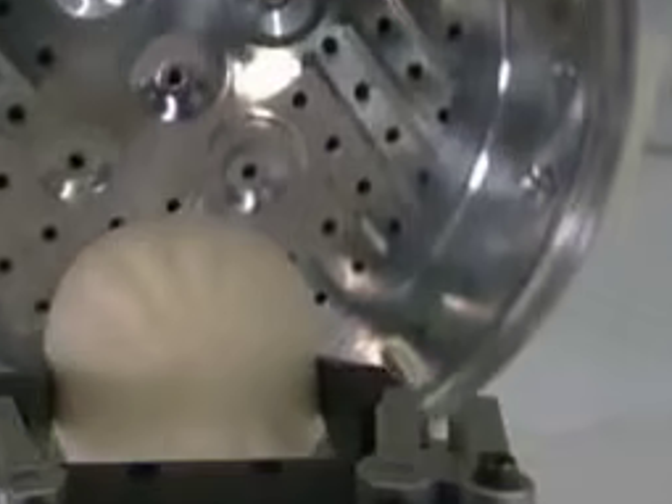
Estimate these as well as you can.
Measured point to point, the bare perforated tray near (188, 40) and pixel (393, 30) are 89 millimetres apart.
Measured point to point, pixel (143, 500) and pixel (14, 241) are 209 millimetres apart.
Measured point to point, pixel (51, 101) and pixel (25, 143) are 20 millimetres apart.
Measured point to point, pixel (364, 96) and pixel (156, 201) are 99 millimetres apart.
